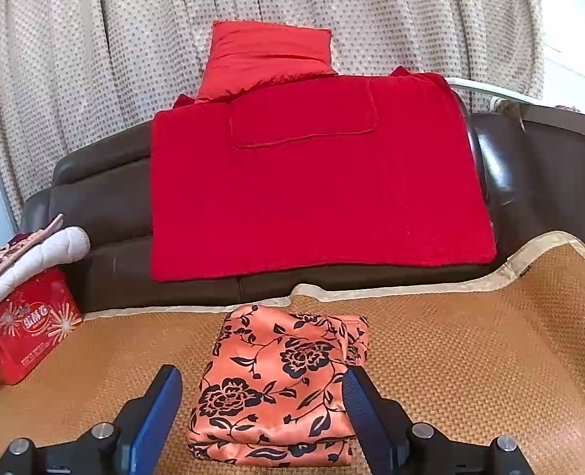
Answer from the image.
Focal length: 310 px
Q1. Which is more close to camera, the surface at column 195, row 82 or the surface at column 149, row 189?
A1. the surface at column 149, row 189

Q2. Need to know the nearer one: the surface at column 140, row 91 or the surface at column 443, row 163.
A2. the surface at column 443, row 163

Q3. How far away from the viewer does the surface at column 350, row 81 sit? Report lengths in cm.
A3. 75.0 cm

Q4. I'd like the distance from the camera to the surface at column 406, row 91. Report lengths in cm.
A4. 73.3 cm

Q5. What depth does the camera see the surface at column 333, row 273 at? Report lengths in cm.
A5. 67.8 cm

